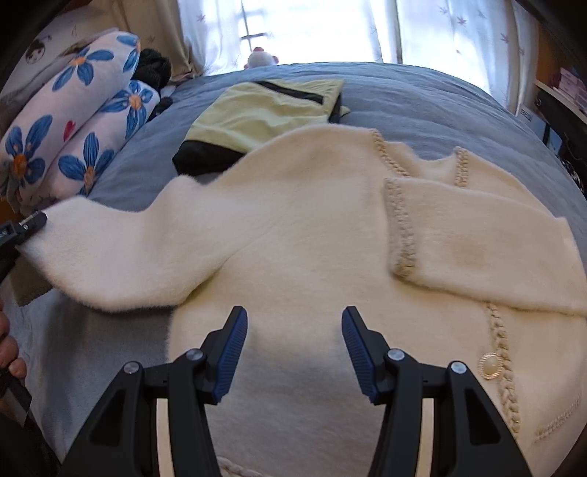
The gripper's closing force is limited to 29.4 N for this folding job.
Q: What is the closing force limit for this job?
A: The closing force is limited to 29.4 N.
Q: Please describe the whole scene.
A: A cream cardigan with braided trim is spread out on a bed with a grey-blue cover, with one sleeve folded across its front. Two black gripper fingers reach in from the bottom, and another black gripper at the left is at the end of the other sleeve. Behind the cardigan are a folded yellow and black cloth, pillows with blue flowers, and a bright window with curtains.
Q: distance the spread cardigan seen at (x=311, y=227) and the bed seen at (x=422, y=99)
Give it in mm. A rough figure will do. Don't use digits.
A: five hundred thirty millimetres
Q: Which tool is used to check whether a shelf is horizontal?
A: A spirit level
Q: Report the depth value at the spread cardigan seen at (x=311, y=227). Give it in mm. A rough figure will do. Don't use digits.
A: two hundred eleven millimetres
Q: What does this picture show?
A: It shows a cream cardigan laid out on a bed, with black grippers at the bottom and left of the view.
Q: Estimate the distance from the camera to the bed seen at (x=422, y=99). Give it in mm. A rough figure will do. Don't use digits.
A: four hundred twelve millimetres
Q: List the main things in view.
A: Cardigan, bed, flowered pillows, yellow and black cloth, grippers, curtains
